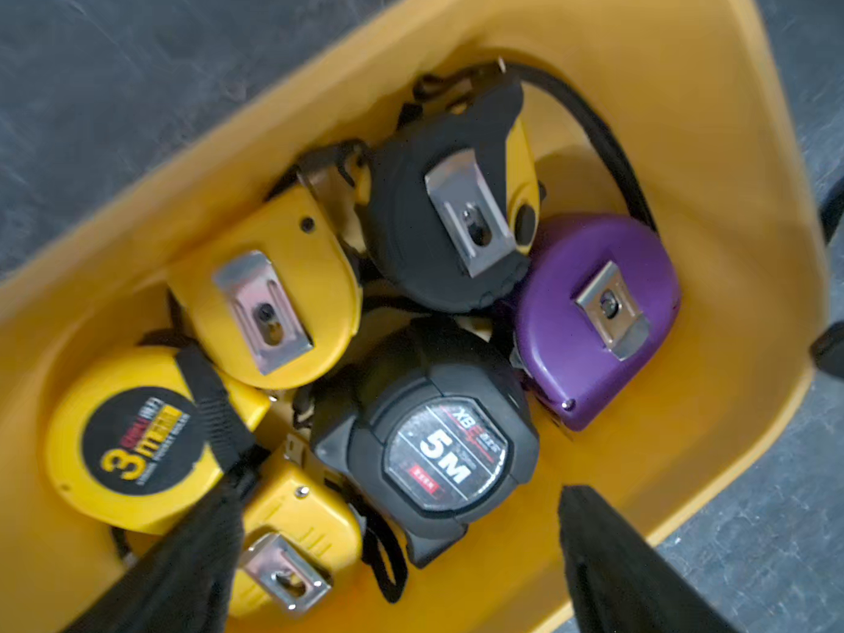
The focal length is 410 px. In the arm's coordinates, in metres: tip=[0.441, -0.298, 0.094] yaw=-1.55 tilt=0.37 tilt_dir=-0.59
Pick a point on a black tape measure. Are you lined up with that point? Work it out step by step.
Black tape measure: pixel (421, 424)
Where the gripper would land: (363, 433)
Offset right in the image ~ 0.018 m
Offset up in the image ~ 0.002 m
Image right, in the arm's axes = (cos(yaw), sin(yaw)) = (cos(-1.55), sin(-1.55)) = (0.021, -1.000)
Image up, in the arm's axes = (-sin(yaw), cos(yaw)) = (1.000, 0.021)
Move = offset right * image right + offset up * image up = 0.018 * (0.021, -1.000) + 0.002 * (1.000, 0.021) = (0.002, -0.018) m
Target = tip + move = (0.441, -0.298) + (0.002, -0.018) = (0.443, -0.316) m
Distance to move = sqrt(0.002**2 + (-0.018)**2) = 0.018 m
Lined up (within 0.02 m)? 0.018 < 0.02, so yes
